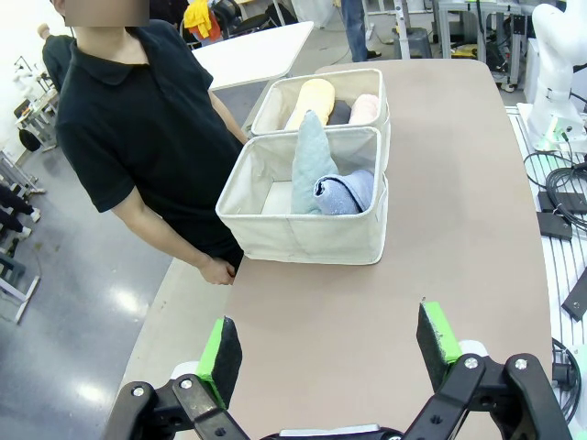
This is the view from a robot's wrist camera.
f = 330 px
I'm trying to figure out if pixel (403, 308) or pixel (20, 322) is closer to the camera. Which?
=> Pixel (403, 308).
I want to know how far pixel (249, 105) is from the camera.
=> 2.84 m.
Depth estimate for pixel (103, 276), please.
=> 2.08 m.
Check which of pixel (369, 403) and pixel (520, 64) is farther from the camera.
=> Pixel (520, 64).
